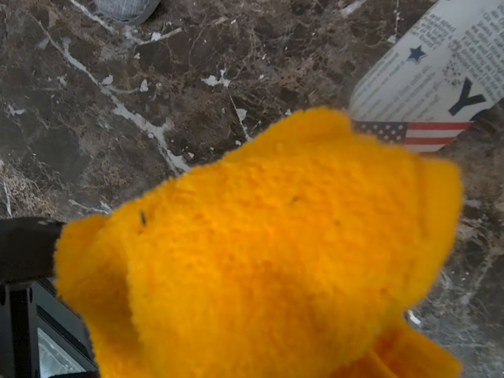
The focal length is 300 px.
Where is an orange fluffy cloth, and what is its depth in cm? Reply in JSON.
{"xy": [240, 287], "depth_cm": 6.5}
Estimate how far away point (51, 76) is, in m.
0.293
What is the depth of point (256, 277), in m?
0.065
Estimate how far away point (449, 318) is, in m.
0.196
